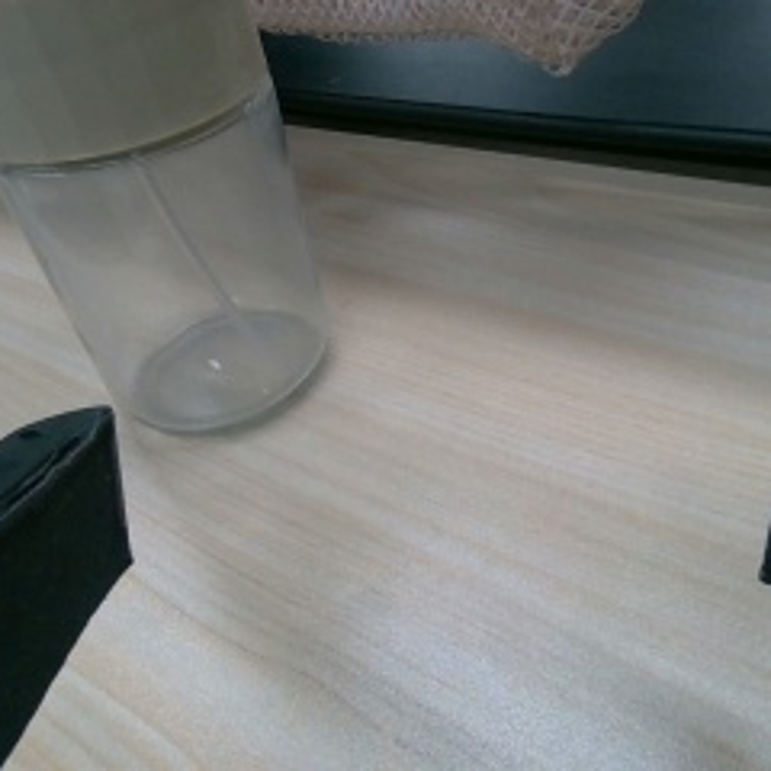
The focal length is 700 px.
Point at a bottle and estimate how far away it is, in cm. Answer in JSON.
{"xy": [110, 88], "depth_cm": 12.2}
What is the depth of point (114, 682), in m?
0.14
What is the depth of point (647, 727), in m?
0.12
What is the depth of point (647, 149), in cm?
25.0
